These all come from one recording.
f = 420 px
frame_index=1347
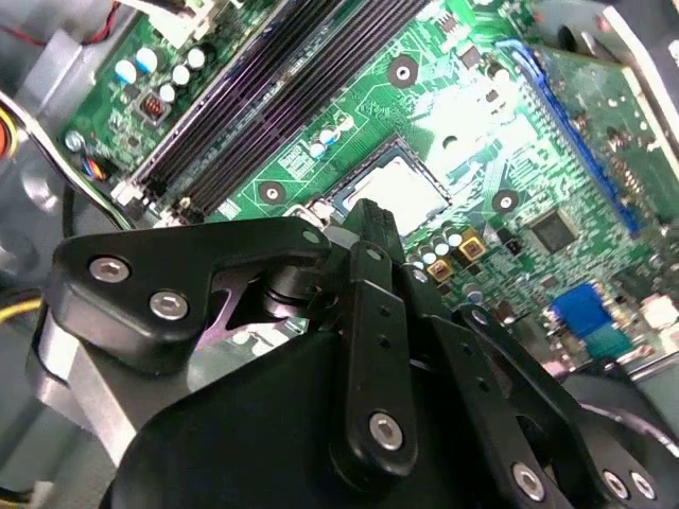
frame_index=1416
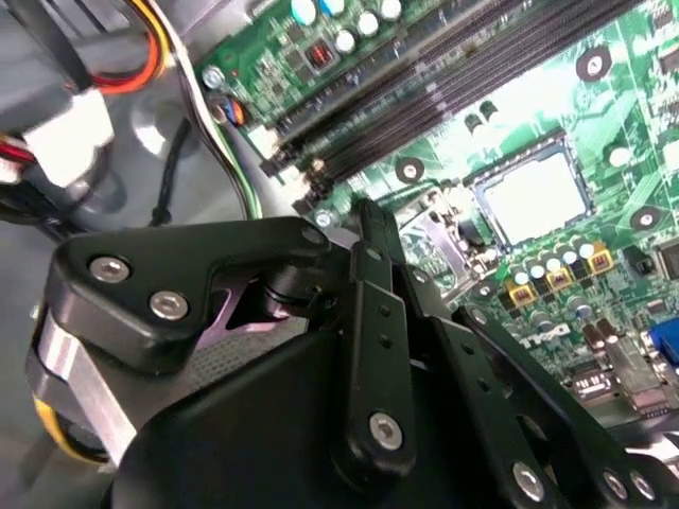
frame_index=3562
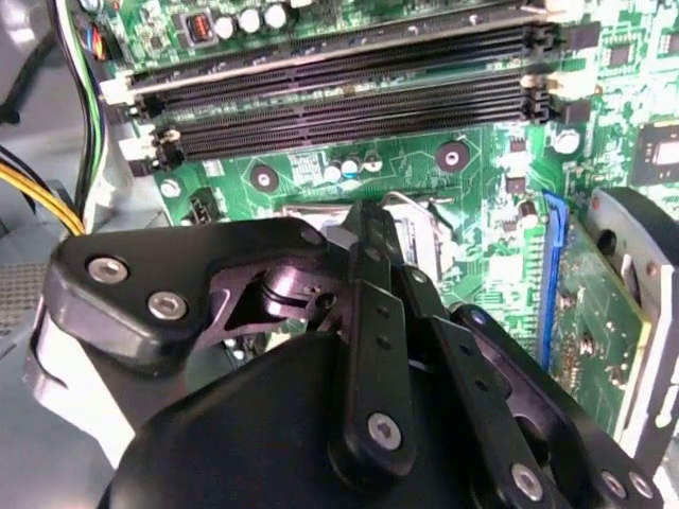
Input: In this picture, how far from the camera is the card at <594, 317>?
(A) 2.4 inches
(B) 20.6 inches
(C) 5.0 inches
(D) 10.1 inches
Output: C
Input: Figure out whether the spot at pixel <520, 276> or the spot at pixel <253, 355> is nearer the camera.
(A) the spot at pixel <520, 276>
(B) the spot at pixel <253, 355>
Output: A
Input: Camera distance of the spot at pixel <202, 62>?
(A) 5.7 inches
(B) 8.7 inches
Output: A
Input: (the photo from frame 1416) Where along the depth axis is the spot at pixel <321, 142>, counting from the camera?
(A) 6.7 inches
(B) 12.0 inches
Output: A
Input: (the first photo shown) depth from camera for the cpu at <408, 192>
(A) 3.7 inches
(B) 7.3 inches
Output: B
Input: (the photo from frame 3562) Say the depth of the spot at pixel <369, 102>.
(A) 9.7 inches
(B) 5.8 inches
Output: B
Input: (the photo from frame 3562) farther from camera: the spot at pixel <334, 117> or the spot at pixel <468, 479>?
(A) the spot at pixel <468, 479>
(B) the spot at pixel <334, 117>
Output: B
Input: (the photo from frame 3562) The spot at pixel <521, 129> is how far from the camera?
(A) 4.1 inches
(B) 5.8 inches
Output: B
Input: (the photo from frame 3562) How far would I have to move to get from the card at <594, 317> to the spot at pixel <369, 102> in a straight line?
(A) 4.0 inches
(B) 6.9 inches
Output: A
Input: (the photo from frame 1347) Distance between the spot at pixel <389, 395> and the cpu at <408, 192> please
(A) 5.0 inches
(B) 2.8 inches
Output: A
